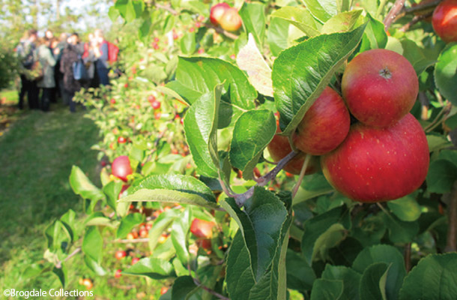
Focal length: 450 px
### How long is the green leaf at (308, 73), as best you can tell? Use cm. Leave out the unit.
8

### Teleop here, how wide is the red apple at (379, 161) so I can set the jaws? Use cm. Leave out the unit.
8

